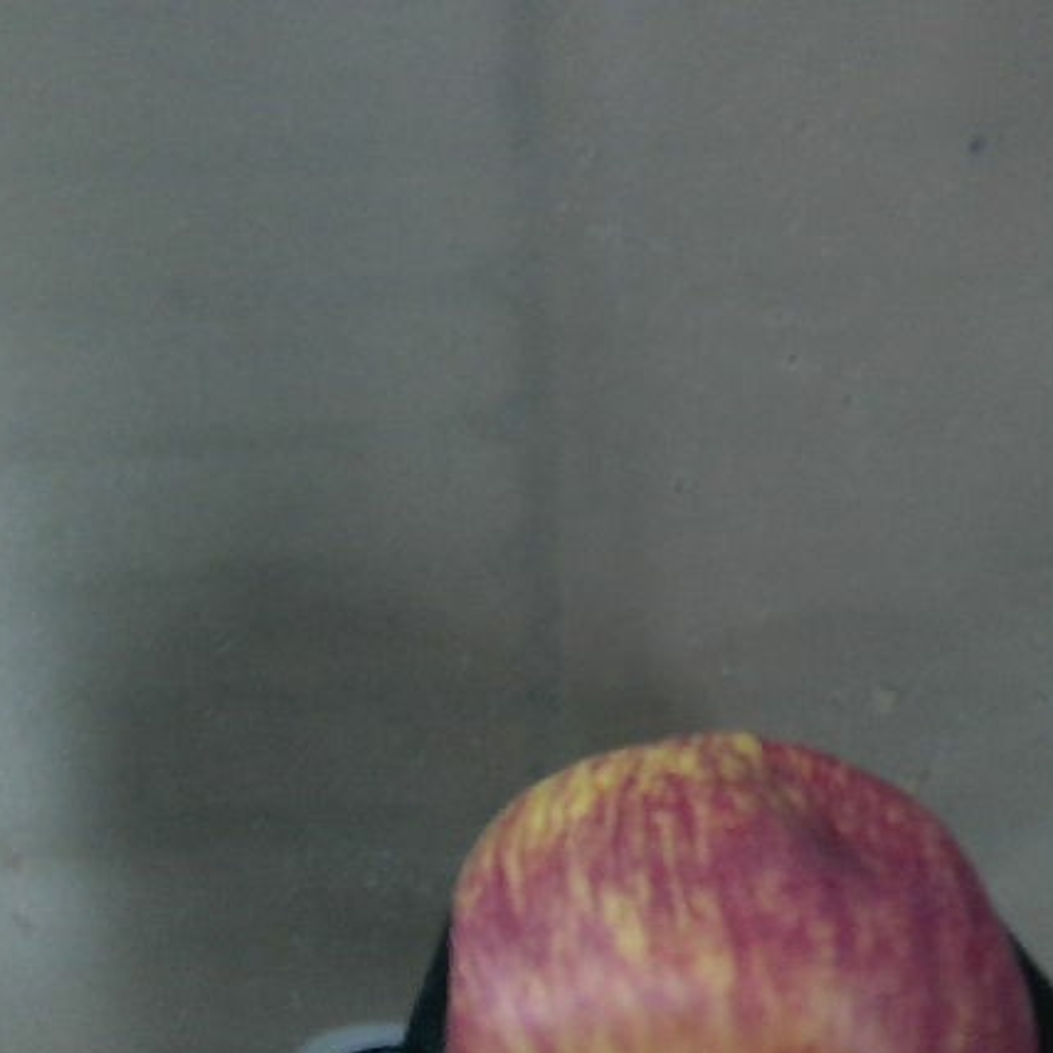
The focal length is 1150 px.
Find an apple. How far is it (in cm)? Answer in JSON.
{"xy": [733, 962], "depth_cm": 10.7}
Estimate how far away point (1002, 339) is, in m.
0.16
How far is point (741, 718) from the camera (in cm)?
17.5
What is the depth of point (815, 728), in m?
0.17
